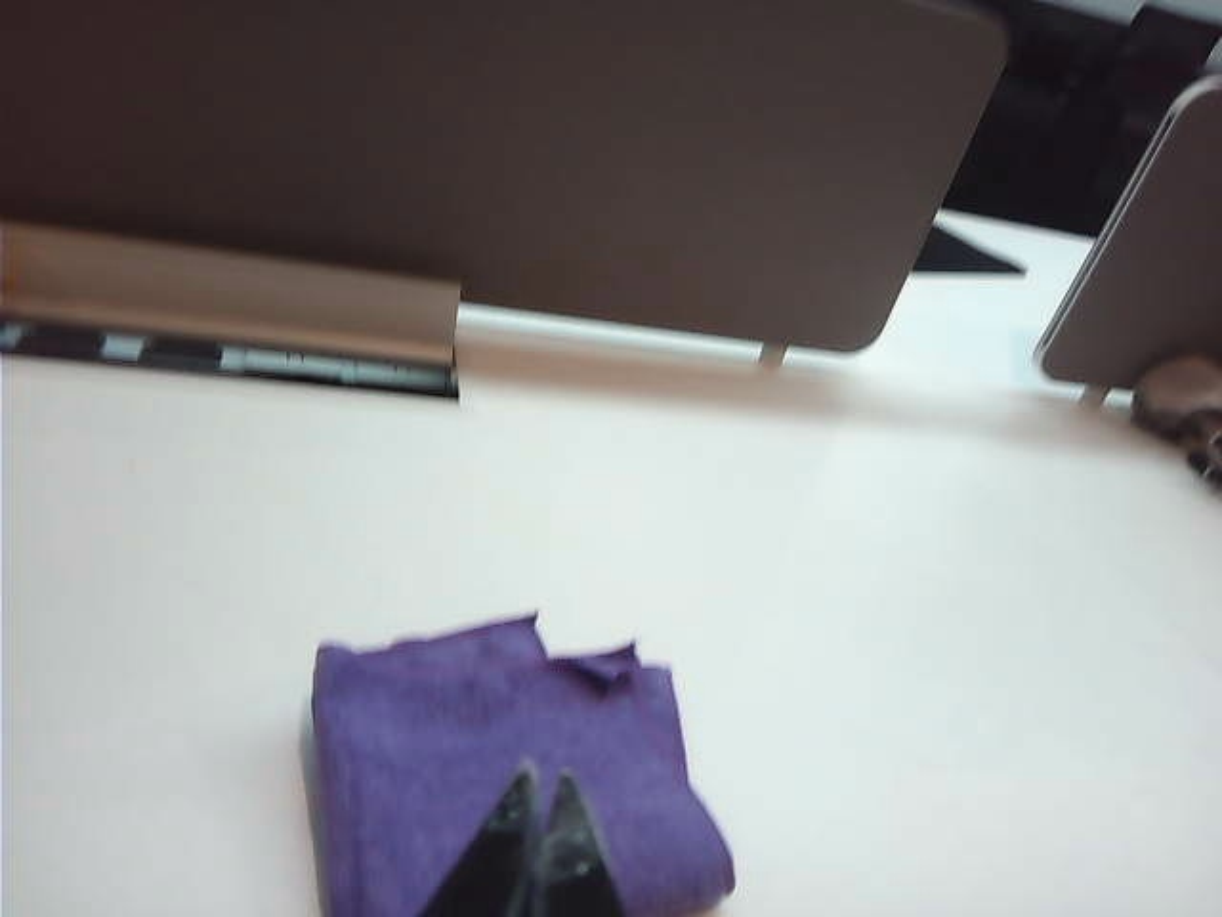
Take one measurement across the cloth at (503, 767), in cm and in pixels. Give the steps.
Actual span ≈ 16.1 cm
Edges: (319, 767), (684, 767)
Span in pixels = 684 - 319 = 365 px
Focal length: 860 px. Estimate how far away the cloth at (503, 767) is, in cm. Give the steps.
Depth = focal length * actual span / span in pixels = 860 * 16.1 / 365 = 37.9 cm
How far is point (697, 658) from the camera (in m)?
0.487
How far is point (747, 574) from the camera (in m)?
0.563
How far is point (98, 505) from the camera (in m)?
0.481
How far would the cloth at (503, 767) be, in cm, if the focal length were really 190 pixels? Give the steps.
Depth = focal length * actual span / span in pixels = 190 * 16.1 / 365 = 8.4 cm
